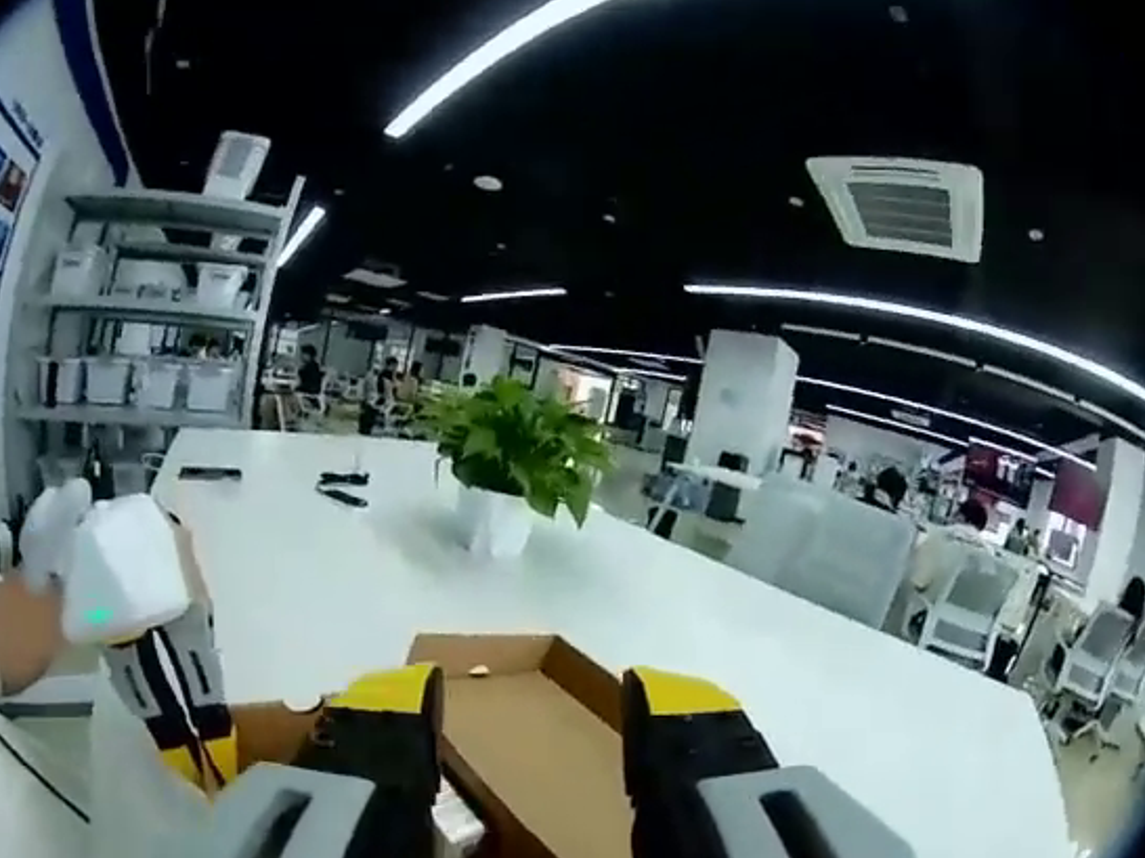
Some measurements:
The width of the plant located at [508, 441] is 0.178 m.
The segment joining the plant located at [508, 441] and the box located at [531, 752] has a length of 0.540 m.
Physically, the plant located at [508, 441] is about 0.338 m in length.
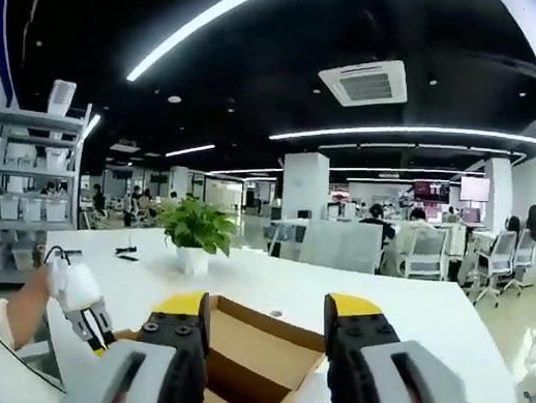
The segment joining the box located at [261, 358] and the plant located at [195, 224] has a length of 0.633 m.
